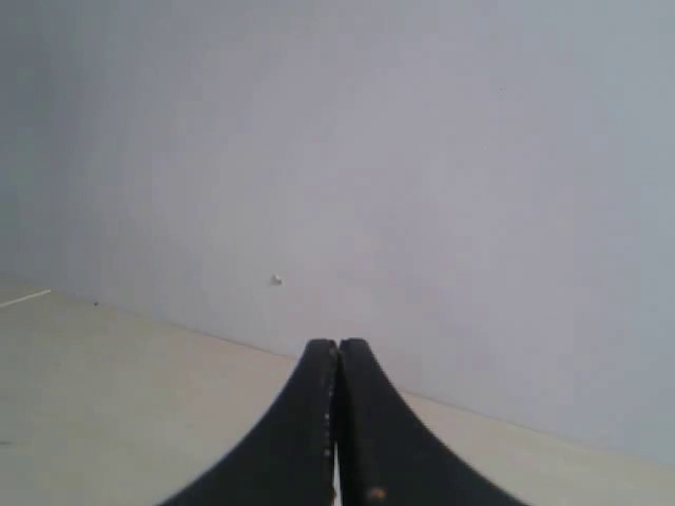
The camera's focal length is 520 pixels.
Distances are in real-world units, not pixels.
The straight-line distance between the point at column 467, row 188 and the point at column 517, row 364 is twenty-three centimetres.
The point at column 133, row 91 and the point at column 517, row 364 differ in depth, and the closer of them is the point at column 517, row 364.
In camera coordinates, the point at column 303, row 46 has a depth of seventy-one centimetres.
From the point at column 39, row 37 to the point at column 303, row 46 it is fifty-three centimetres.
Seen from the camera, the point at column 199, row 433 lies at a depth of sixty centimetres.
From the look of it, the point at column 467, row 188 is sixty-five centimetres from the camera.
